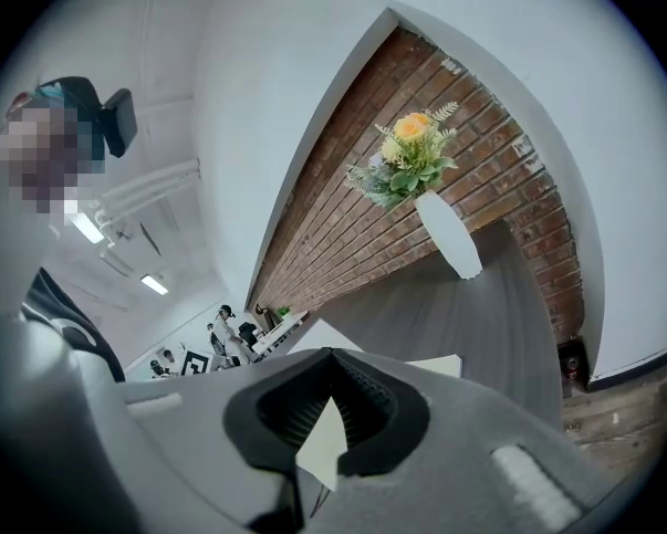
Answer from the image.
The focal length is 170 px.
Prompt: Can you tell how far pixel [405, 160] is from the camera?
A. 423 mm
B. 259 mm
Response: B. 259 mm

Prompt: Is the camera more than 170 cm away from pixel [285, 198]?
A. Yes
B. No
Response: B. No

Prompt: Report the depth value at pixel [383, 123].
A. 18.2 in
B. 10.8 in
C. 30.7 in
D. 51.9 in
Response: A. 18.2 in

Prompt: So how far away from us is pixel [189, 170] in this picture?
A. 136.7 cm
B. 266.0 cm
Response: A. 136.7 cm

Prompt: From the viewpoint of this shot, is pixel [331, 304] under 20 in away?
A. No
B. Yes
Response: A. No

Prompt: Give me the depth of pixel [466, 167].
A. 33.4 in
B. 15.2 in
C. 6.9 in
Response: B. 15.2 in

